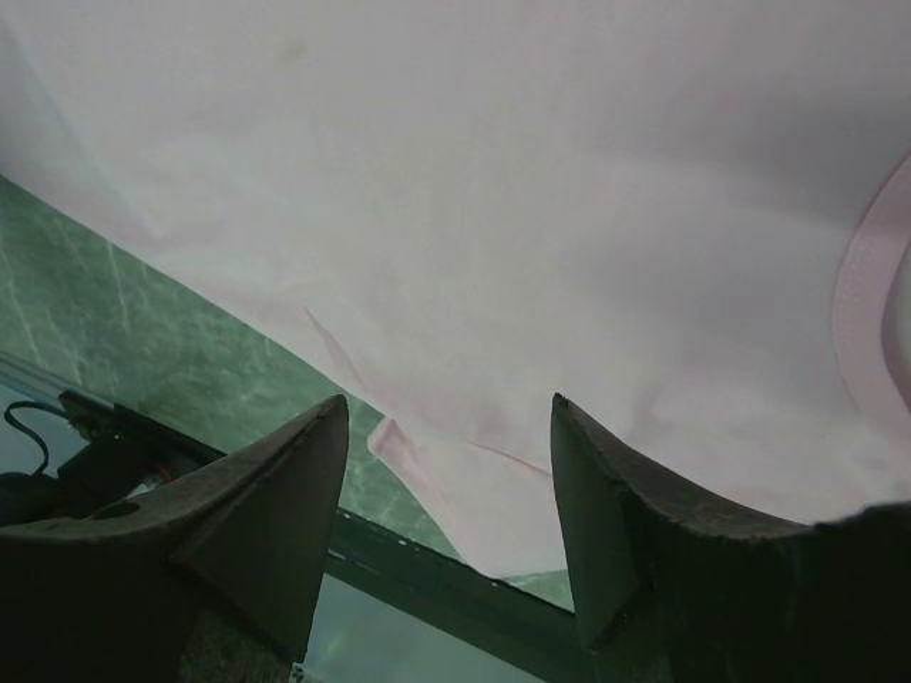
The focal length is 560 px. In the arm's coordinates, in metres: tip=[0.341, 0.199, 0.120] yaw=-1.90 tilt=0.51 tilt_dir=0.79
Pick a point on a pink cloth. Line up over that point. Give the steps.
Pink cloth: at (470, 228)
Going straight down, the gripper lands at: (573, 241)
Gap right in the picture ≈ -0.045 m
Gap up in the picture ≈ -0.004 m
Picture right, in the arm's axes = (cos(yaw), sin(yaw)) = (cos(-1.90), sin(-1.90)) = (-0.323, -0.946)
Picture up, in the arm's axes = (-sin(yaw), cos(yaw)) = (0.946, -0.323)
Move = gap right · picture right + gap up · picture up = -0.045 · (-0.323, -0.946) + (-0.004) · (0.946, -0.323) = (0.011, 0.044) m
New position = tip + move = (0.341, 0.199) + (0.011, 0.044) = (0.352, 0.243) m
Length of the move = √(0.011² + 0.044²) = 0.045 m
Lined up to begin with (within 0.02 m)? 0.045 ≥ 0.02, so no
